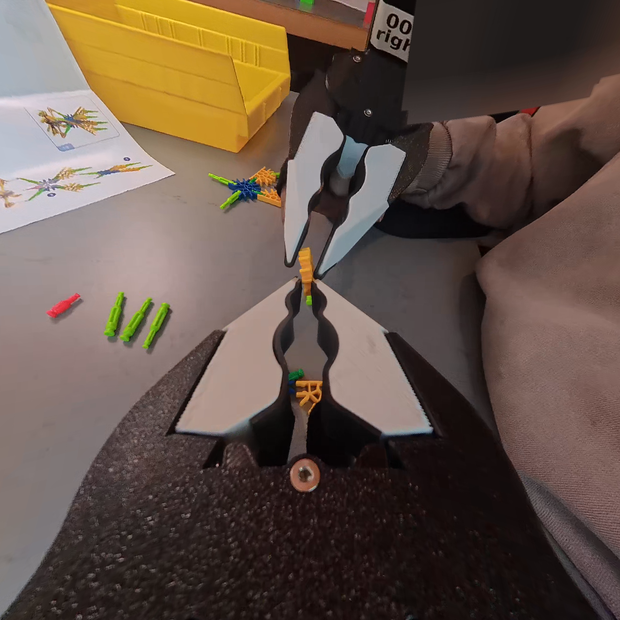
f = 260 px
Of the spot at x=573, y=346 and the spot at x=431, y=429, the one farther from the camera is the spot at x=573, y=346.
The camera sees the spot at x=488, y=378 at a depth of 0.196m.
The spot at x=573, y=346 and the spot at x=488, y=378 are 0.054m apart.
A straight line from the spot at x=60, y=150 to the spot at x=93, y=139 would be 0.036m long.
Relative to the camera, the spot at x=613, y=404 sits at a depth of 0.138m.
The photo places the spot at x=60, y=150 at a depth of 0.279m.
